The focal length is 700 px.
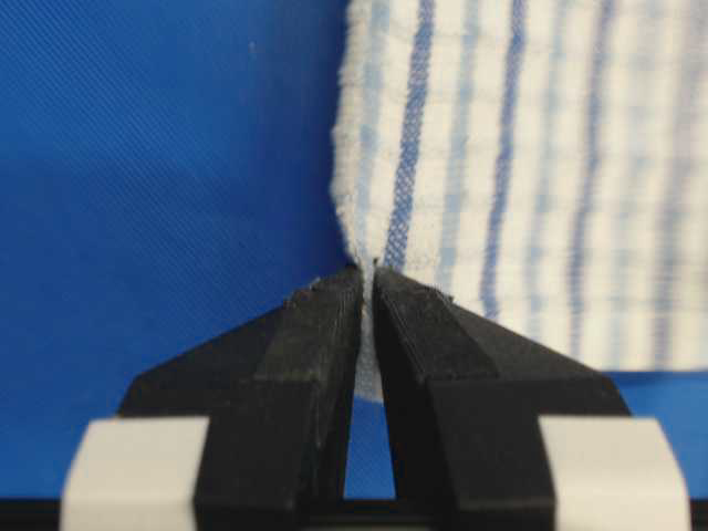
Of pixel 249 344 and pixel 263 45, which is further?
pixel 263 45

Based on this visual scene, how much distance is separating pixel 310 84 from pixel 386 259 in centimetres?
5.2

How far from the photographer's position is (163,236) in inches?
7.79

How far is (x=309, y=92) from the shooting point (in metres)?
0.193

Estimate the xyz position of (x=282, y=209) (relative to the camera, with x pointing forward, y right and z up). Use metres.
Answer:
(0.198, -0.016, 0.014)

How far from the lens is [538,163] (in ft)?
0.634

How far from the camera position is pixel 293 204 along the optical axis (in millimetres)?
197

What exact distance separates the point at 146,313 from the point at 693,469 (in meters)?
0.168

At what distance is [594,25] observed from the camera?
19.1cm

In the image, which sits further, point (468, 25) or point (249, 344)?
point (468, 25)

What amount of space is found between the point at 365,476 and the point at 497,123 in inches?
4.25

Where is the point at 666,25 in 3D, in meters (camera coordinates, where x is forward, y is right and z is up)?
(0.191, 0.089, 0.064)

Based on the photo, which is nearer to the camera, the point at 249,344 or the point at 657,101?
the point at 249,344

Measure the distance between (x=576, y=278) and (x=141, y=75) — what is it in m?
0.133

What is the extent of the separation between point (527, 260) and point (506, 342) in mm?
105

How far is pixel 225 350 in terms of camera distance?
0.305ft

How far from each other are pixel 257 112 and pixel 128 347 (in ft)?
0.248

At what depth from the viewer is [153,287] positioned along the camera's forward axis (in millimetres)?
199

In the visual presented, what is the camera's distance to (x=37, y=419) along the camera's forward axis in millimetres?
198

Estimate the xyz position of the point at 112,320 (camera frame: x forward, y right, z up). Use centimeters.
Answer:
(19.8, -6.5, -1.7)

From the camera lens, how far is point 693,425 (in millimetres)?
211
